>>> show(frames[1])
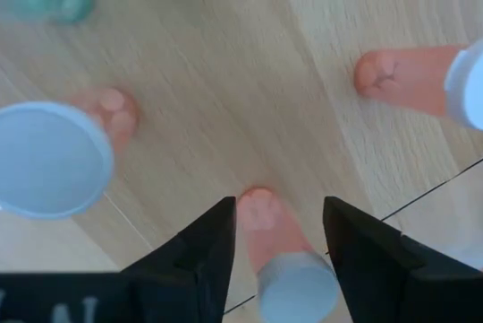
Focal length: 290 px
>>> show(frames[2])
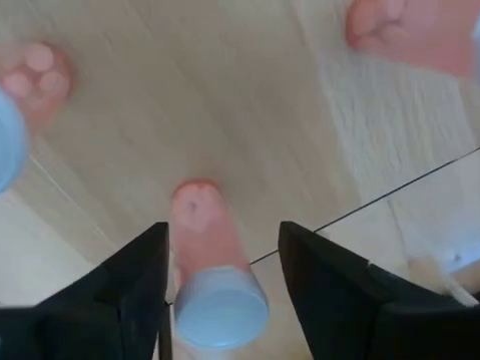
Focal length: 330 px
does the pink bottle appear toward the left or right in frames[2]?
right
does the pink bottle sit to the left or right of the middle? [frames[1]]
right
